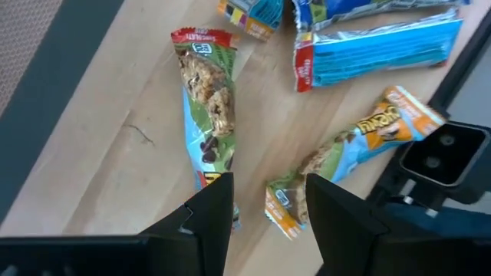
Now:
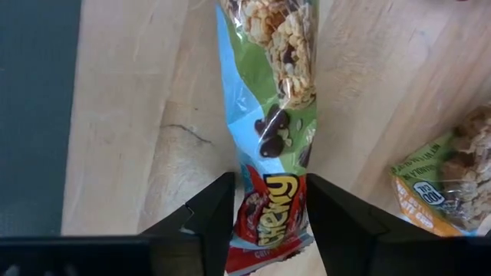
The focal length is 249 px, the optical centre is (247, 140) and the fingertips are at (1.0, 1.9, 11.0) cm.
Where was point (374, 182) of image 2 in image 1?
[256, 190]
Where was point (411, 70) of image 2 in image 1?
[278, 123]
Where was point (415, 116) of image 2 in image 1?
[281, 151]
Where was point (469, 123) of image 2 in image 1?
[307, 159]
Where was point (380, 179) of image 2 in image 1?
[260, 189]
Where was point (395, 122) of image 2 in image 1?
[269, 152]
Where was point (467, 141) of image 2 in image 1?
[303, 168]
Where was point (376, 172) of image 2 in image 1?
[258, 183]
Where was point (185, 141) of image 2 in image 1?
[135, 137]
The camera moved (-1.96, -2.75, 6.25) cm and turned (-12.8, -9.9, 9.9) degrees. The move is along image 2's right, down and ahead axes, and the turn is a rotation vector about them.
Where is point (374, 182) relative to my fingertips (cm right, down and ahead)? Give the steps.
Same point in image 1: (256, 190)
Lens distortion: small
Corrected for the turn = (256, 190) rotated by (12.8, 9.9, -9.9) degrees = (303, 128)
Disparity in x = 303 − 374 = -71 px
Pixels from centre = 303 − 247 = 56 px
Depth = (focal length × move right − pixels from centre × move ahead) / disparity = (249 × (-1.96) − 56 × 6.25) / (-71) = (-488.04 − 350) / (-71) = -838.04 / (-71) = 11.8 cm
Right of the camera = (x − centre x) × depth / focal length = (374 − 247) × 11.8 / 249 = 6.0 cm
Down from the camera = (y − centre y) × depth / focal length = (182 − 140) × 11.8 / 249 = 2.0 cm
Offset = (right, down, depth) − fingertips = (6.0, 2.0, 11.8) − (1.0, 1.9, 11.0) = (5.0, 0.1, 0.8) cm
Between the fingers? no
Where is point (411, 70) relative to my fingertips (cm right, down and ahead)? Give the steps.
Same point in image 1: (278, 123)
Lens distortion: small
Corrected for the turn = (278, 123) rotated by (12.8, 9.9, -9.9) degrees = (317, 54)
Disparity in x = 317 − 411 = -94 px
Pixels from centre = 317 − 247 = 70 px
Depth = (focal length × move right − pixels from centre × move ahead) / disparity = (249 × (-1.96) − 70 × 6.25) / (-94) = (-488.04 − 437.5) / (-94) = -925.54 / (-94) = 9.8 cm
Right of the camera = (x − centre x) × depth / focal length = (411 − 247) × 9.8 / 249 = 6.5 cm
Down from the camera = (y − centre y) × depth / focal length = (70 − 140) × 9.8 / 249 = -2.8 cm
Offset = (right, down, depth) − fingertips = (6.5, -2.8, 9.8) − (1.0, 1.9, 11.0) = (5.5, -4.7, -1.2) cm
Between the fingers? no
